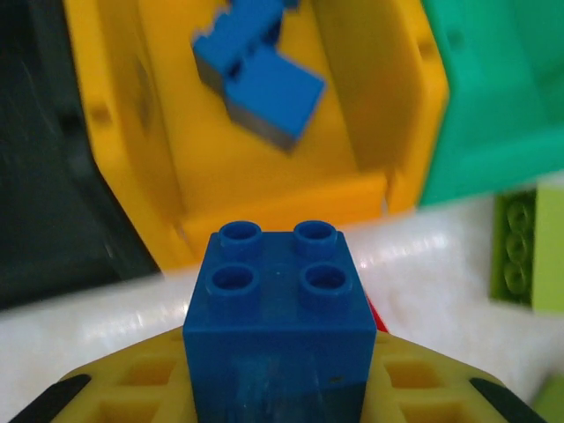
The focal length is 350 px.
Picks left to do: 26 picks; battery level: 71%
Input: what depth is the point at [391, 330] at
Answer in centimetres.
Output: Approximately 19.0cm.
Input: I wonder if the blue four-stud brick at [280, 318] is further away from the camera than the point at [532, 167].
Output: No.
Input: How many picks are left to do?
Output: There are 26 picks left to do.
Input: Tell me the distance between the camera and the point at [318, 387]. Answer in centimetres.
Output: Approximately 5.8cm.
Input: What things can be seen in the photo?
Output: Toy bricks, coloured bins and gripper fingers
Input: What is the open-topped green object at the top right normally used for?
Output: Storing small things
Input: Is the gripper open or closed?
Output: The gripper is closed on something it is holding.
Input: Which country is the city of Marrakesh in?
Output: Morocco
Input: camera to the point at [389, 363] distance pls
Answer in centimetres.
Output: Approximately 6.6cm.
